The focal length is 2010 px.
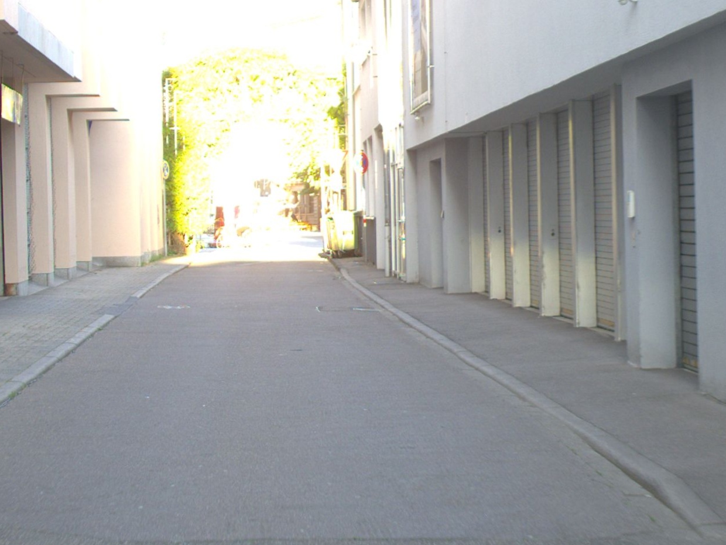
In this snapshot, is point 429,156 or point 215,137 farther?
point 215,137

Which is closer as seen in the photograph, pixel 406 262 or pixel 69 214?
pixel 69 214

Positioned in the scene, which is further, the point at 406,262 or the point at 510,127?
the point at 406,262

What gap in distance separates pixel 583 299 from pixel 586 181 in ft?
4.85

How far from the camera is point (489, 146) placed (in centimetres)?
3365

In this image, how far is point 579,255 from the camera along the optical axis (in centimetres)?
2564

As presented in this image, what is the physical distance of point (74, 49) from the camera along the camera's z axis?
30.2 meters

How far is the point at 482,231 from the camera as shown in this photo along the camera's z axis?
111ft

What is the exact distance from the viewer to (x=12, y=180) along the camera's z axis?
3317 cm

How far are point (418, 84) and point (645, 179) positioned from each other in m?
20.7

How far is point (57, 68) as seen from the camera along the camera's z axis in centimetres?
3161

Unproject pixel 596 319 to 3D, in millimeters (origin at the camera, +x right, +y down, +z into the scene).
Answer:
(2682, 532, 22999)

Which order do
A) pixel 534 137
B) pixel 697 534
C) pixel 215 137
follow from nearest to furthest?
pixel 697 534
pixel 534 137
pixel 215 137

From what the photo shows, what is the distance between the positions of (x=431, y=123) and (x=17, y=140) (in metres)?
8.31

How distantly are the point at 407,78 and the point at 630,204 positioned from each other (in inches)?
906

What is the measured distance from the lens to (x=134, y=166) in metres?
52.4

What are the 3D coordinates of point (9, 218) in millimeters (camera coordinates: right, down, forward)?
(-5825, -880, 33189)

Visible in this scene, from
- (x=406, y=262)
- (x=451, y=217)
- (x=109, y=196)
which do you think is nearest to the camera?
(x=451, y=217)

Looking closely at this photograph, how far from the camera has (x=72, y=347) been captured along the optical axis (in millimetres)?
21328

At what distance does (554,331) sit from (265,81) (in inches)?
1812

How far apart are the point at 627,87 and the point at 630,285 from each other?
2012 mm

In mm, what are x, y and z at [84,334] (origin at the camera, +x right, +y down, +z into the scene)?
(-3273, 724, 23630)

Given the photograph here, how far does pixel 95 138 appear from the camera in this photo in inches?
1884
